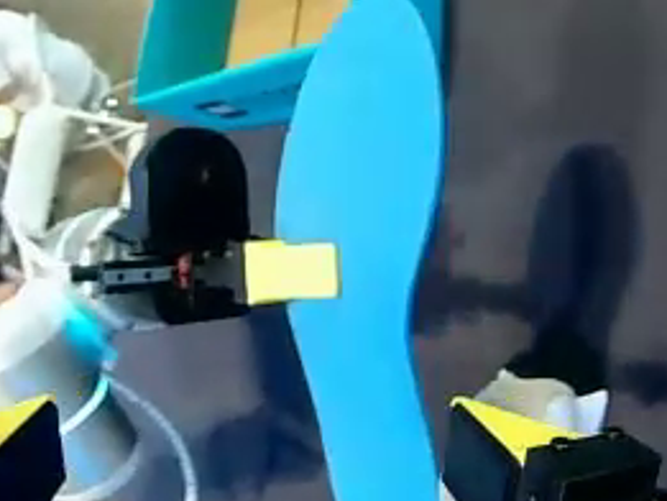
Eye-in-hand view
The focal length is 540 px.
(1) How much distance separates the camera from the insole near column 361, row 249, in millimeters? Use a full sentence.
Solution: From where the picture was taken, the insole near column 361, row 249 is about 212mm away.
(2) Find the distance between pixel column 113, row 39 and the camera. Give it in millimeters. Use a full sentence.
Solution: The z-distance from the camera to pixel column 113, row 39 is 2965mm.
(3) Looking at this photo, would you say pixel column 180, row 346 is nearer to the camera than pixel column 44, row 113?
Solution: Yep.
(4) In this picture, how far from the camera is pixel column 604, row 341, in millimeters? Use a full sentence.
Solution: The z-distance from the camera to pixel column 604, row 341 is 379mm.
